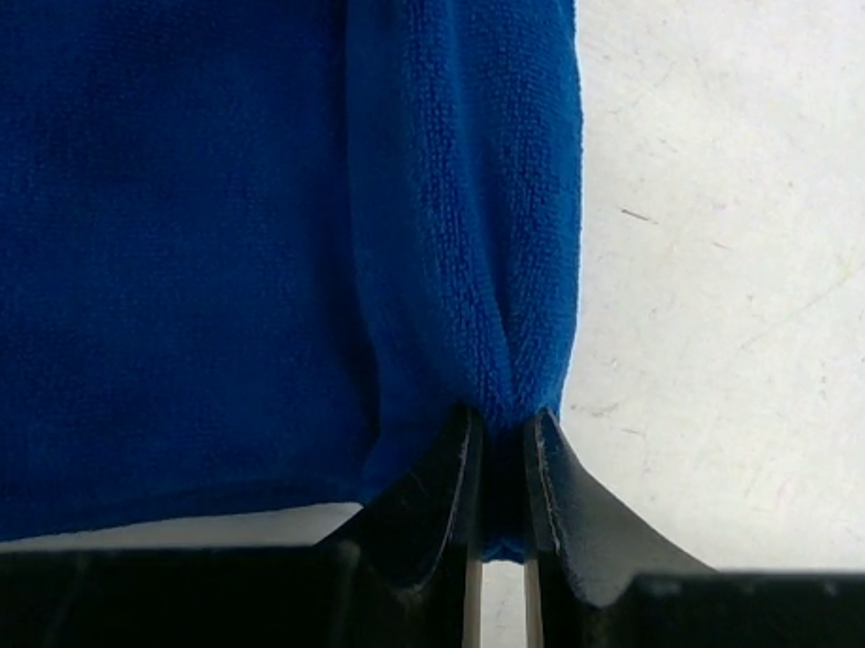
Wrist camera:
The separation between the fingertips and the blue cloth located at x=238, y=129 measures 3.4 inches.
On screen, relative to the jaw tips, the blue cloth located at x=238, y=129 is higher.
